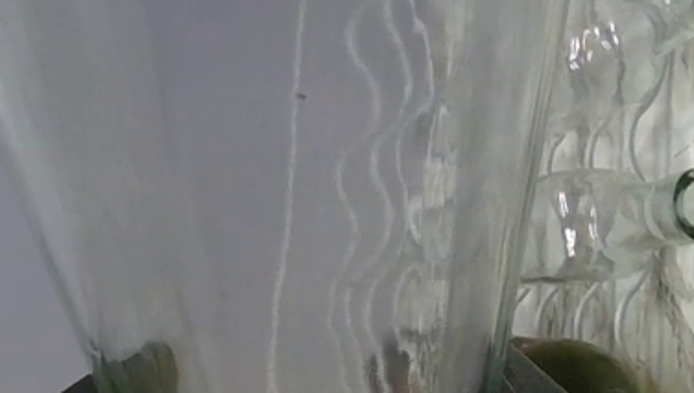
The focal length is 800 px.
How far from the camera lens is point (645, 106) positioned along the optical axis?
16.69 inches

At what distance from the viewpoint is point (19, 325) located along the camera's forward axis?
2.045 feet

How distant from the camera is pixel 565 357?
36.3 centimetres

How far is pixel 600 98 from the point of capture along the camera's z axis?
18.47 inches
